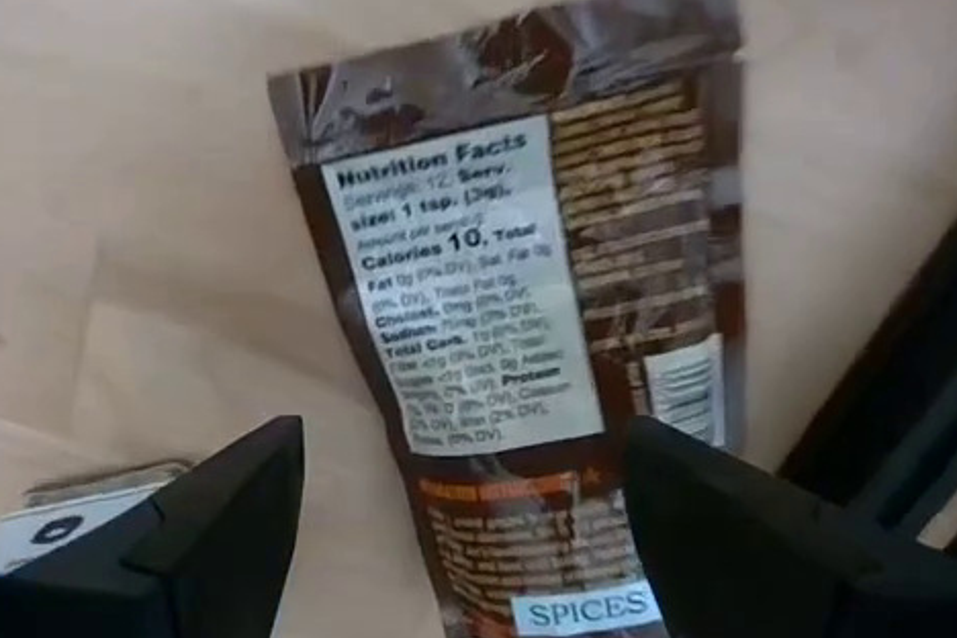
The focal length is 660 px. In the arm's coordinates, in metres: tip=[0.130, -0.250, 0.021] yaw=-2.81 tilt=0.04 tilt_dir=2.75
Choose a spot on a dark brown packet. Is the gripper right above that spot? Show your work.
Dark brown packet: pixel (530, 307)
Going straight down, the gripper lands at: (449, 376)
Gap right in the picture ≈ 0.016 m
Gap up in the picture ≈ 0.013 m
Picture right, in the arm's axes = (cos(yaw), sin(yaw)) = (cos(-2.81), sin(-2.81)) = (-0.946, -0.326)
Picture up, in the arm's axes = (-sin(yaw), cos(yaw)) = (0.326, -0.946)
Move = gap right × picture right + gap up × picture up = 0.016 × (-0.946, -0.326) + 0.013 × (0.326, -0.946) = (-0.011, -0.018) m
Goal = tip + move = (0.130, -0.250) + (-0.011, -0.018) = (0.119, -0.268) m
Distance to move = √((-0.011)² + (-0.018)²) = 0.021 m
Lined up (within 0.02 m)? 0.021 ≥ 0.02, so no
